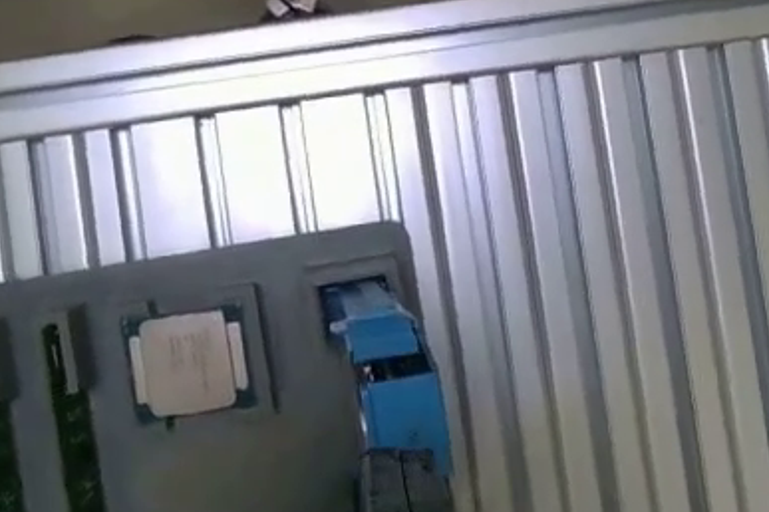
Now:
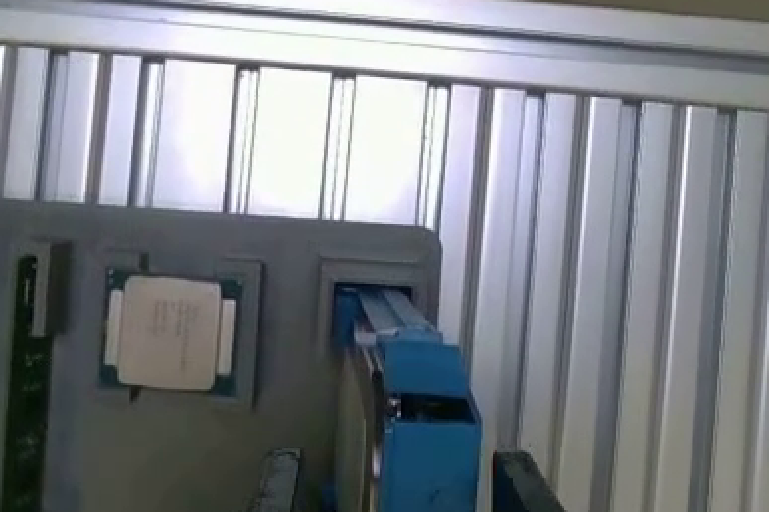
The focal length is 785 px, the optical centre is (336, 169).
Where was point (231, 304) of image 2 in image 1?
[235, 326]
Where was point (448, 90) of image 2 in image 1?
[383, 95]
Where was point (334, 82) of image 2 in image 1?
[282, 111]
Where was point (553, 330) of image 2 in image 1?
[522, 284]
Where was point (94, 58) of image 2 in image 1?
[67, 139]
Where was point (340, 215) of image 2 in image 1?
[315, 226]
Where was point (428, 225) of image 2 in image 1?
[393, 217]
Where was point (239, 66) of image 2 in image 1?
[196, 117]
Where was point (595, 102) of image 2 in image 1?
[513, 76]
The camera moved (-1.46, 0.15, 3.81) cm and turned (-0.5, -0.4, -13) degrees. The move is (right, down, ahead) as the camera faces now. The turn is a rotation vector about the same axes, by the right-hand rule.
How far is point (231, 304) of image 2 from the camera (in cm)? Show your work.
In image 1: (235, 326)
Lens distortion: small
Without the rotation = (235, 326) rotated by (0.5, 0.4, 13) degrees = (209, 293)
Shift in x = 209 - 231 = -22 px
Pixels from centre = 209 - 336 = -127 px
Depth = (focal length * move right - pixels from centre * move ahead) / shift = (785 * (-1.46) - (-127) * 3.81) / (-22) = (-1146.1 - (-483.87)) / (-22) = -662.23 / (-22) = 30.1 cm
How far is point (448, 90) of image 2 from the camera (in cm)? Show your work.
In image 1: (383, 95)
Lens distortion: small
Without the rotation = (383, 95) rotated by (0.5, 0.4, 13) degrees = (405, 101)
Shift in x = 405 - 448 = -43 px
Pixels from centre = 405 - 336 = 69 px
Depth = (focal length * move right - pixels from centre * move ahead) / shift = (785 * (-1.46) - 69 * 3.81) / (-43) = (-1146.1 - 262.89) / (-43) = -1408.99 / (-43) = 32.8 cm
